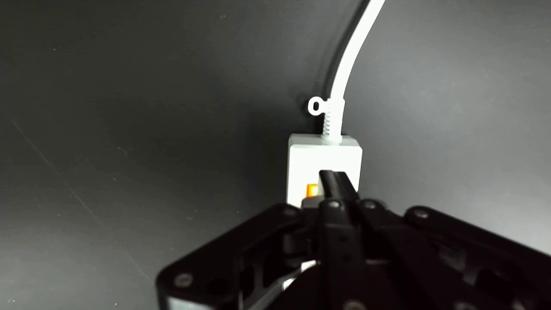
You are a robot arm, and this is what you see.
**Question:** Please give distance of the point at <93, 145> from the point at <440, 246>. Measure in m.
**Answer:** From the point at <93, 145> to the point at <440, 246> it is 0.261 meters.

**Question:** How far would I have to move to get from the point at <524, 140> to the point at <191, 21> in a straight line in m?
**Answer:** The point at <191, 21> lies at a distance from the point at <524, 140> of about 0.268 meters.

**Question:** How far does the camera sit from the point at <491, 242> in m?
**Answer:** As far as I can tell, the point at <491, 242> is 0.104 meters from the camera.

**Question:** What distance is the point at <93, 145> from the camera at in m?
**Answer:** The estimated depth of the point at <93, 145> from the camera is 0.262 meters.

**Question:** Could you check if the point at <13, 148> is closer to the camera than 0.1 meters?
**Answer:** no

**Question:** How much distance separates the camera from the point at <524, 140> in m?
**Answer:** The range from the camera to the point at <524, 140> is 0.244 meters.

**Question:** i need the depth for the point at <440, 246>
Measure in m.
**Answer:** Looking through the camera, the point at <440, 246> is about 0.116 meters away.

